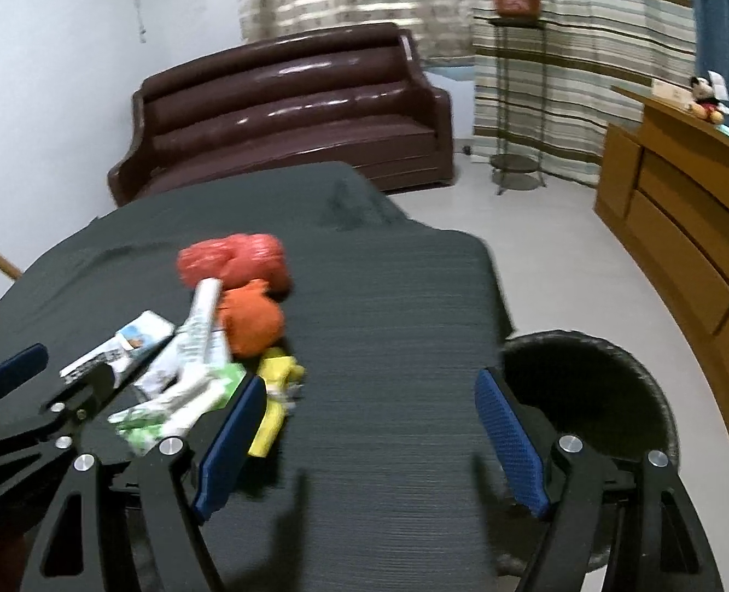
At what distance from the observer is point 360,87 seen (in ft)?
5.926

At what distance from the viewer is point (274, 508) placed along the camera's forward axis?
0.420 ft

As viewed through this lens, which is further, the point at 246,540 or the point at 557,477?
the point at 246,540

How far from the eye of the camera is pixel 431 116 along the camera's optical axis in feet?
4.992

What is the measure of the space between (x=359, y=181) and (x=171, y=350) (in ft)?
1.185

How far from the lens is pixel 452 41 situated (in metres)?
1.630

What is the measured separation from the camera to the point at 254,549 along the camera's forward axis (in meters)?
0.112

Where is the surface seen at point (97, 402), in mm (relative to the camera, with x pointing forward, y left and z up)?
(111, 121, -49)

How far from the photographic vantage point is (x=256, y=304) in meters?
0.187

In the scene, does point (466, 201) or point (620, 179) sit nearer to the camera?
point (620, 179)

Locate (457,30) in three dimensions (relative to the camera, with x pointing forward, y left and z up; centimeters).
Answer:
(156.4, -57.8, 167.0)

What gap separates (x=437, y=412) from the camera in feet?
0.519

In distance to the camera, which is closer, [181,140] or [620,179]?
[620,179]

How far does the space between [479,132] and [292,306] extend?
7.015 ft

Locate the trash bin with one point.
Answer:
(589, 388)

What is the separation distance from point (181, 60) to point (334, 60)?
1257mm

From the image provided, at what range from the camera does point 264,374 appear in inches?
6.81

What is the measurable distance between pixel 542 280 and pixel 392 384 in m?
1.118
